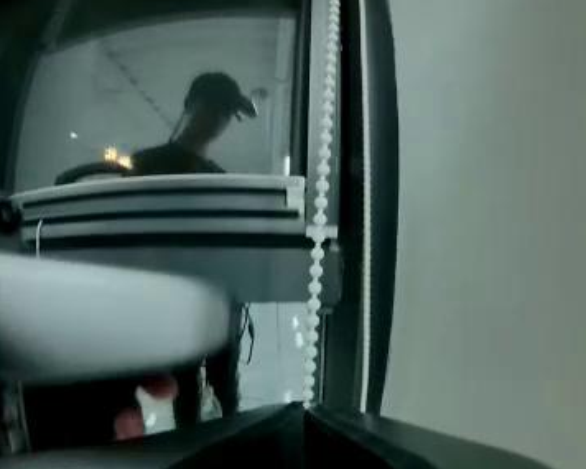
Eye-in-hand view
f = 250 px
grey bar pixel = [162, 208]
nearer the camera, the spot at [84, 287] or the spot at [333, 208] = spot at [84, 287]
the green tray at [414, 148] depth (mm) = not in frame
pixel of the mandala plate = mandala plate not visible
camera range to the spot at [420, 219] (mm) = 189
